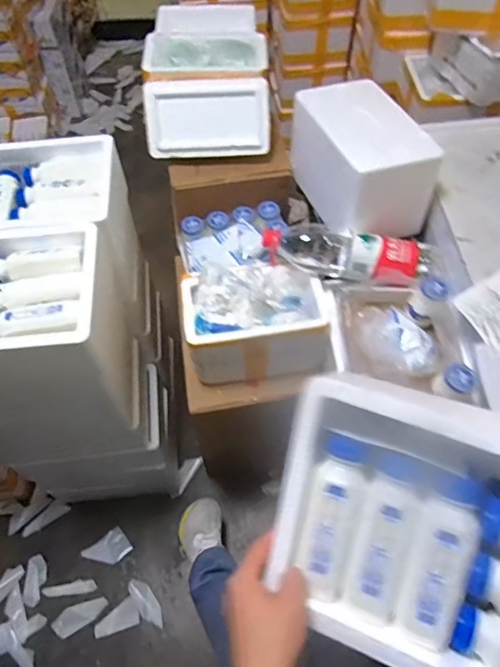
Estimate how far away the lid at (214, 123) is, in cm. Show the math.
Edge pixels: (144, 121), (270, 116)
Physical span ≈ 26.4 cm
Span in pixels = √((270 - 144)² + (121 - 116)²) = 126 px
Focal length ≈ 500 px
Depth = focal length · physical span / span in pixels = 500 · 26.4 / 126 = 104.8 cm
